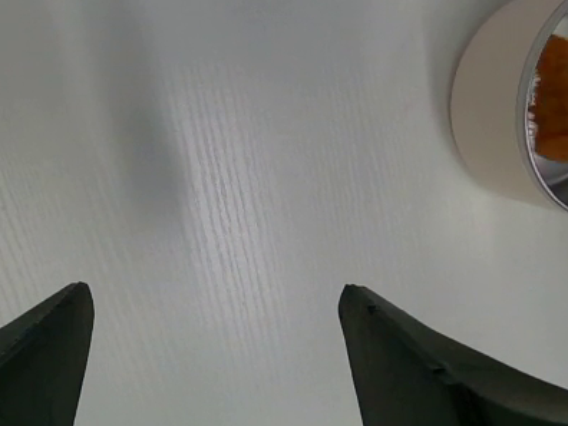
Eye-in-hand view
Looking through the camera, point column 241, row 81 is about 28 cm away.
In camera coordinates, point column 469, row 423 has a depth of 8 cm.
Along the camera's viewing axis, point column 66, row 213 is 27 cm out.
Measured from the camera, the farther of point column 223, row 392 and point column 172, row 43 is point column 223, row 392.
